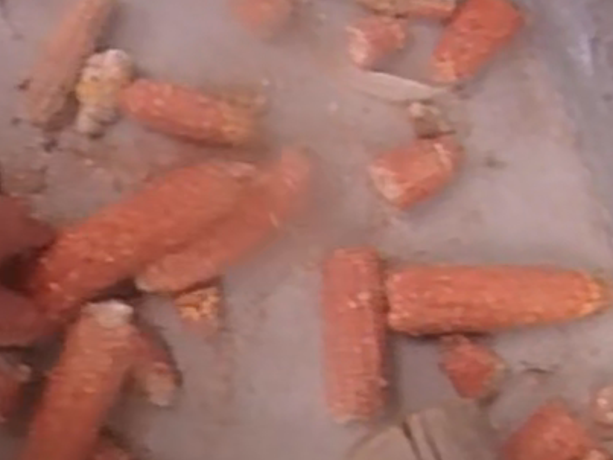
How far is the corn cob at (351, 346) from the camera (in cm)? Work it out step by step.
Opposite edges: (353, 248), (356, 422)
True size ≈ 10.0 cm
Apparent size = √((356 - 353)² + (422 - 248)²) = 174 px
Focal length ≈ 970 px
Distance = focal length · true size / apparent size = 970 · 10.0 / 174 = 55.7 cm
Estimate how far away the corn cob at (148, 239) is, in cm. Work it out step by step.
Opposite edges: (31, 295), (256, 167)
True size ≈ 14.5 cm
Apparent size = √((256 - 31)² + (295 - 167)²) = 259 px
Distance = focal length · true size / apparent size = 970 · 14.5 / 259 = 54.3 cm
